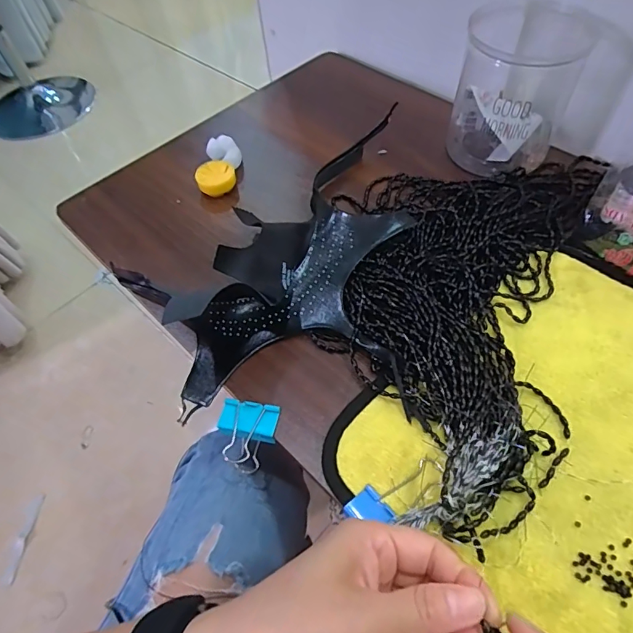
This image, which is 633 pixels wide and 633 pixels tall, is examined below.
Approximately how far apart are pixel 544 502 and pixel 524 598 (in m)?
0.053

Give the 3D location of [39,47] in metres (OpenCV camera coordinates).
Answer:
(-1.054, -1.021, 1.723)

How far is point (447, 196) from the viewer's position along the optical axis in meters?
0.414

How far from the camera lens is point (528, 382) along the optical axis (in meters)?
0.308

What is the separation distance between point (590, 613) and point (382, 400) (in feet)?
0.516

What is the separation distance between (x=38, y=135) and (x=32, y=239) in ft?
2.271

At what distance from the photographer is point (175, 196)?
1.467 ft

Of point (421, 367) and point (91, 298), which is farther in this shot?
point (91, 298)

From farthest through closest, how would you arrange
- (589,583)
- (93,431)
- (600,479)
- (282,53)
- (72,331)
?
(72,331) > (93,431) > (282,53) > (600,479) > (589,583)

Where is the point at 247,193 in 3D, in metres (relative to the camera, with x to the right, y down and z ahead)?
(-0.068, -0.121, 0.448)

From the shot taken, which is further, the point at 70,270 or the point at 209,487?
the point at 70,270

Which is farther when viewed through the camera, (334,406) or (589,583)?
(334,406)

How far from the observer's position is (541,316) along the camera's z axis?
0.341 meters

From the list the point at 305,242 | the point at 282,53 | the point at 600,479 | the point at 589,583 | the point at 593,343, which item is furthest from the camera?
the point at 282,53

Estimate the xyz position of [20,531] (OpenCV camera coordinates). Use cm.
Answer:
(-52.7, 38.3, 80.8)

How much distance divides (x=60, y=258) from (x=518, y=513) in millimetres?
1220

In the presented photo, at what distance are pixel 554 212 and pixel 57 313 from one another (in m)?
1.095

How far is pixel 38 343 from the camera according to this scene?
1.056 meters

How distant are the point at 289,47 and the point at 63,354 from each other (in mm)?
820

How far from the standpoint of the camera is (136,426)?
0.924 m

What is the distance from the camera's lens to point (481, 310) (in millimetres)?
339

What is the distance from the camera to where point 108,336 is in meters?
1.053

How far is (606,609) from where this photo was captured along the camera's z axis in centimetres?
23.8
